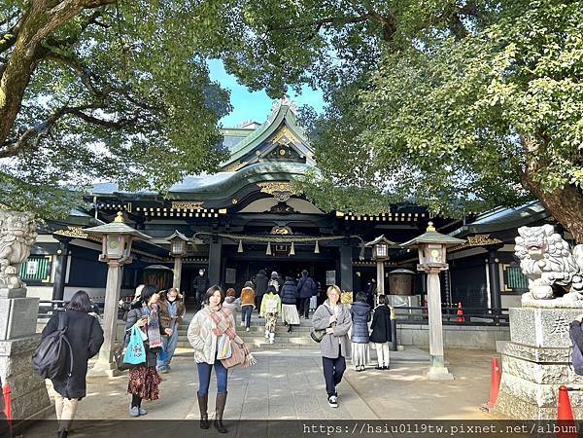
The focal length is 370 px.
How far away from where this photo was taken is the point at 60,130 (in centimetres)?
969

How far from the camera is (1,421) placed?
13.0 ft

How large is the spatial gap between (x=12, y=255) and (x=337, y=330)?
4.37 meters

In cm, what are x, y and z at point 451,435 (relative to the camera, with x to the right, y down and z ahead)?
(186, 252, 434)

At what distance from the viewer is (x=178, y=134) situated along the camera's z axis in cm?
879

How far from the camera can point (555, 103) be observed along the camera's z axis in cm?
578

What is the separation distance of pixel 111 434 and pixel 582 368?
5060mm

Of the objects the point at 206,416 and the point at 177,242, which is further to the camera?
the point at 177,242

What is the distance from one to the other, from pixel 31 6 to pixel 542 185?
351 inches

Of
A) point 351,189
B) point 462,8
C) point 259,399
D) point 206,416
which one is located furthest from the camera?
point 351,189

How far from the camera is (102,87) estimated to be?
8844mm

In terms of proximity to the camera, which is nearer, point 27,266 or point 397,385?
point 397,385

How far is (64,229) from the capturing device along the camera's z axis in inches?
483

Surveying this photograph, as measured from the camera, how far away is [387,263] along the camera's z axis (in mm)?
18266

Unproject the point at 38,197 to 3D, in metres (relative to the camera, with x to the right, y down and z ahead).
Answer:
(-6.28, -0.54, 9.23)

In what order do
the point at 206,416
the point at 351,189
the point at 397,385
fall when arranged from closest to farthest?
the point at 206,416, the point at 397,385, the point at 351,189

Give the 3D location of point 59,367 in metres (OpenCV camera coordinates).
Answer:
(-2.35, 1.50, 3.77)

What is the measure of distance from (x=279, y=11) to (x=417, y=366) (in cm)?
883

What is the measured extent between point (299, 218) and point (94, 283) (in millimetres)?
8533

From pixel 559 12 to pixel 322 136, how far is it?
5.68 metres

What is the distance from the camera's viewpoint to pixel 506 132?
698 cm

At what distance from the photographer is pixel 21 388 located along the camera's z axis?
4.43 m

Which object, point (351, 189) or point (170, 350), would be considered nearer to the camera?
point (170, 350)
